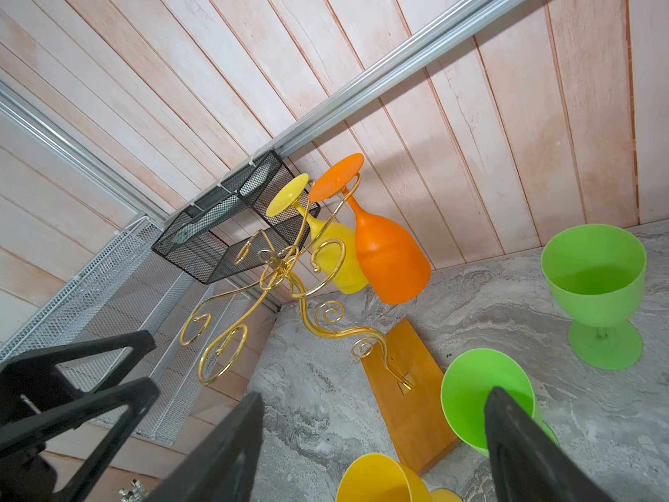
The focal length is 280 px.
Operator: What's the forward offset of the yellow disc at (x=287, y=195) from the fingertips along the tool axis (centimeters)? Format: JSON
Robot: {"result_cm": 30.6}
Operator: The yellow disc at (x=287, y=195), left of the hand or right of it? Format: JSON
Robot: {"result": "left"}
